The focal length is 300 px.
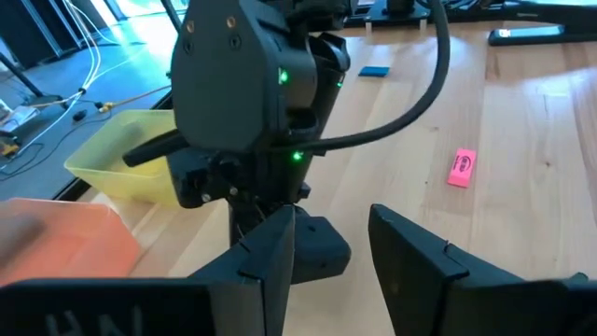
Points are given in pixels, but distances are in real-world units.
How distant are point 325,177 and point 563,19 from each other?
43.0cm

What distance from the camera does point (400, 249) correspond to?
2.99 inches

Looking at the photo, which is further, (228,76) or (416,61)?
(416,61)

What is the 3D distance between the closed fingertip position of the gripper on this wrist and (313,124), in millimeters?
77

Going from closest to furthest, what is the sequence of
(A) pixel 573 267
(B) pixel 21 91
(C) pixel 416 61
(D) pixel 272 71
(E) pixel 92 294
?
1. (E) pixel 92 294
2. (D) pixel 272 71
3. (A) pixel 573 267
4. (C) pixel 416 61
5. (B) pixel 21 91

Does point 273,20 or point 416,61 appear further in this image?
point 416,61

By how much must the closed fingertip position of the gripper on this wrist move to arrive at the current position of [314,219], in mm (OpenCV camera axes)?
(0, 17, 120)

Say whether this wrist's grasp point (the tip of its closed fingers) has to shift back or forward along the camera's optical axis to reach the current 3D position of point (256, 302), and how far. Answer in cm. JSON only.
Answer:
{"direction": "back", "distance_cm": 4.5}

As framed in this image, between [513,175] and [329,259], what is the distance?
0.805 ft

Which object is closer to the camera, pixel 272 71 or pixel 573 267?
pixel 272 71

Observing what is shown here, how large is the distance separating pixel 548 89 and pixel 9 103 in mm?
4304

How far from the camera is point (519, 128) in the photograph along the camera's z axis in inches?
14.24

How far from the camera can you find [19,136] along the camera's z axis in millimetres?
2794

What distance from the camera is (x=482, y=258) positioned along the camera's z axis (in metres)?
0.269

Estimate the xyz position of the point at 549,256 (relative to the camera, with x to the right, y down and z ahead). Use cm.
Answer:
(21.4, 7.3, 25.8)

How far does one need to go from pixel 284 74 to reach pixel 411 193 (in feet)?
0.793

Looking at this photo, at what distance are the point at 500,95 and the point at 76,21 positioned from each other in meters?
5.340

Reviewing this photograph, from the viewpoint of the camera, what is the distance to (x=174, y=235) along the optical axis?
368 millimetres

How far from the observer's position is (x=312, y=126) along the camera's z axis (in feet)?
0.564

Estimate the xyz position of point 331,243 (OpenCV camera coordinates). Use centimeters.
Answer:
(2.1, 4.9, 20.8)

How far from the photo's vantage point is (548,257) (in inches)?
10.13

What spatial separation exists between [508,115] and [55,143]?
10.570ft

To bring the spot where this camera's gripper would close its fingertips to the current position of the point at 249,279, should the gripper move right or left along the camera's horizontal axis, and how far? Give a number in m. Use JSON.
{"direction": "left", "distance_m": 0.021}

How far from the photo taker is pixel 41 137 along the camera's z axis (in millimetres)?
2688

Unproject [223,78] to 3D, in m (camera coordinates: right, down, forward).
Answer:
(-0.038, -0.045, 0.148)

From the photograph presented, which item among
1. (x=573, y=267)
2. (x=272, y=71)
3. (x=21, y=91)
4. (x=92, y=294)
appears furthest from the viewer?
(x=21, y=91)

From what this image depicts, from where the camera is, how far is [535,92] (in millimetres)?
396
